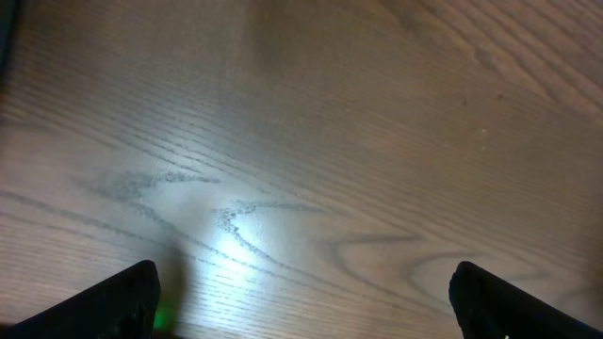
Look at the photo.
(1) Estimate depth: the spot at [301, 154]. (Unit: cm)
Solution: 28.4cm
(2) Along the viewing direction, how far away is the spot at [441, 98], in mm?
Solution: 288mm
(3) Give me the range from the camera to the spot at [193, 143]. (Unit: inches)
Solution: 10.5in
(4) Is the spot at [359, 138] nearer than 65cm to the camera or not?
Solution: yep
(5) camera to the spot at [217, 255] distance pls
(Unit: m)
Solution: 0.302m
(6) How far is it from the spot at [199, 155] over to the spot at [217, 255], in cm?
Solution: 10.3cm
